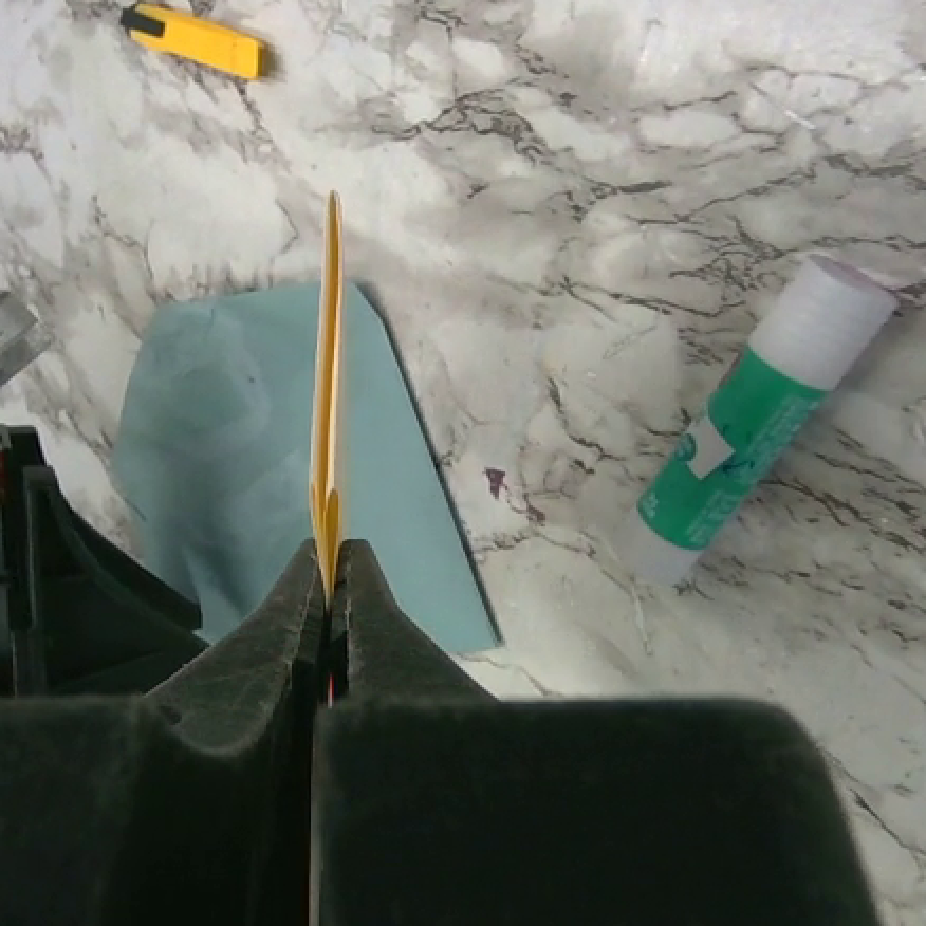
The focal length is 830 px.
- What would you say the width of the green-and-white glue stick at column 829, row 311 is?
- about 0.018 m
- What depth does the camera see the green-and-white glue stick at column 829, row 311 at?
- about 0.161 m
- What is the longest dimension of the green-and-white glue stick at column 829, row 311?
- about 0.082 m
